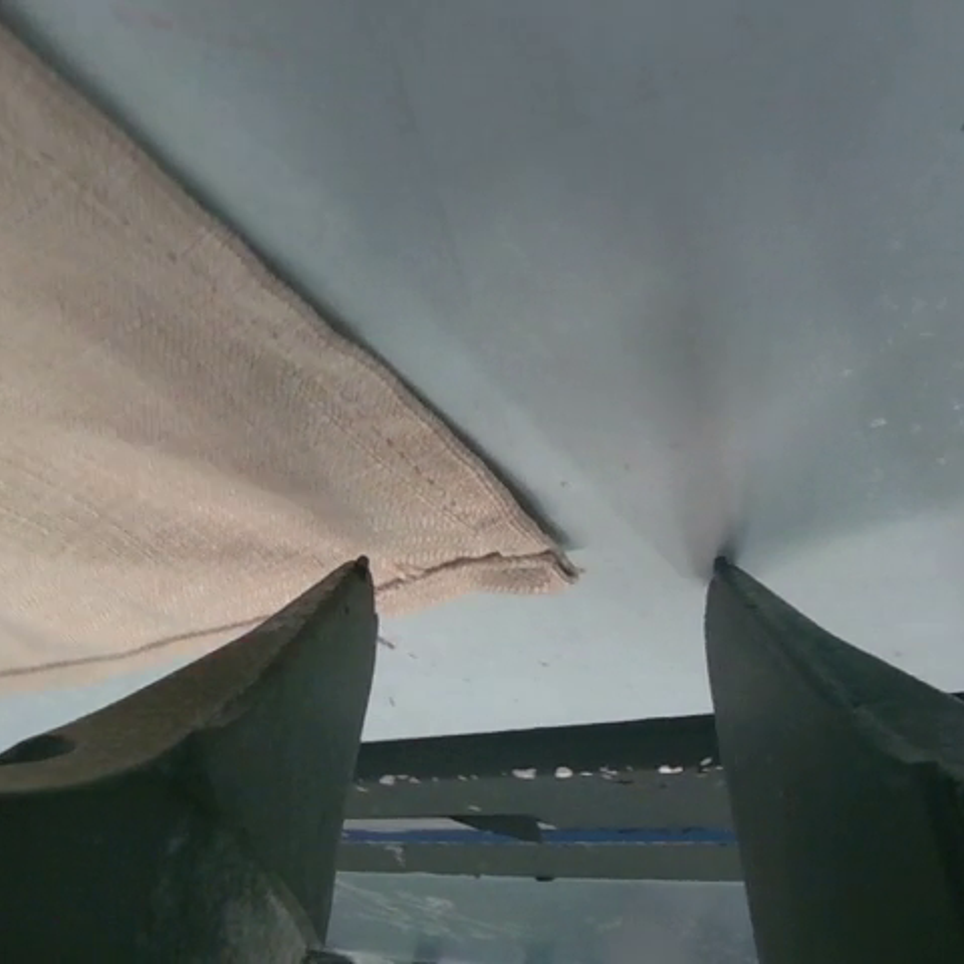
Is the cloth at x=55, y=446 within a radius of 5 cm around the gripper fingertips? Reply YES or NO.

NO

